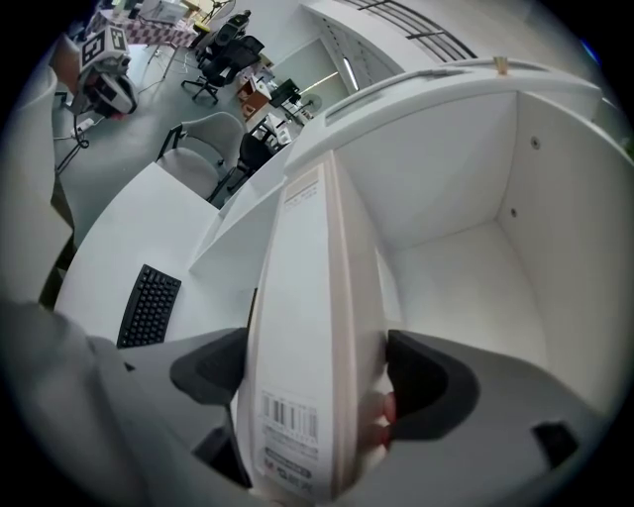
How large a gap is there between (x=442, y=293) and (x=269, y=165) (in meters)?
0.534

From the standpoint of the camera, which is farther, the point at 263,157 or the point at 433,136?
the point at 263,157

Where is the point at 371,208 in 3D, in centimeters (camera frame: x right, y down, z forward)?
(8.1, -6.8, 20.8)

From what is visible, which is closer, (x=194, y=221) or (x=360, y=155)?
(x=360, y=155)

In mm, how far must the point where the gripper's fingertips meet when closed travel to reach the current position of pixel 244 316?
508

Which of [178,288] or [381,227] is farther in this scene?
[178,288]

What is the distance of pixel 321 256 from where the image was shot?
62 millimetres

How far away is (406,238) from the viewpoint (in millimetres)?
257

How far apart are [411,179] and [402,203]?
3.9 cm

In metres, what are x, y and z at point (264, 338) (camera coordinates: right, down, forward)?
(-0.031, 0.050, 0.080)

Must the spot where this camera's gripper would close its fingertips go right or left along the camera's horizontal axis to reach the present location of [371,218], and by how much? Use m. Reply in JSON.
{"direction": "right", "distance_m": 0.093}

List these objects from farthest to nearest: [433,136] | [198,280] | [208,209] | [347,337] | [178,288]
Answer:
[208,209] → [198,280] → [178,288] → [433,136] → [347,337]

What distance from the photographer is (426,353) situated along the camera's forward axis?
0.041m

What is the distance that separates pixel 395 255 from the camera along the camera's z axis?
0.952 ft

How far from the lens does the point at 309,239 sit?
70 mm

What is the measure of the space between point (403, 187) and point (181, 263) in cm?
63.1

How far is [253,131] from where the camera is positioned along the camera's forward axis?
203.2cm

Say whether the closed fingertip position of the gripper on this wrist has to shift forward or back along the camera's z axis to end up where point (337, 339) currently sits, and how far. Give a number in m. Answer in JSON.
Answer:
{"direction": "back", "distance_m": 0.065}

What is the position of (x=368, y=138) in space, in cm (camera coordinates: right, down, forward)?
(5.4, -12.4, 13.1)

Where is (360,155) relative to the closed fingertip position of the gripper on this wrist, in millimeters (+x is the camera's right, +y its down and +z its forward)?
(56, -165, 42)

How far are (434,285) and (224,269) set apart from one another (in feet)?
1.677

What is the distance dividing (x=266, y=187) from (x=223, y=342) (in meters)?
0.510

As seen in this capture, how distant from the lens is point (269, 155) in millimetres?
1408

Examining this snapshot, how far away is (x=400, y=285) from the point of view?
0.852 ft

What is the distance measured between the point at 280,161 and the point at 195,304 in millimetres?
535

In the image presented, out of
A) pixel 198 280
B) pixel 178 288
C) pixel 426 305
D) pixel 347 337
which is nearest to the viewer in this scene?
pixel 347 337

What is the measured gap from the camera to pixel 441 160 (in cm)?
13.5
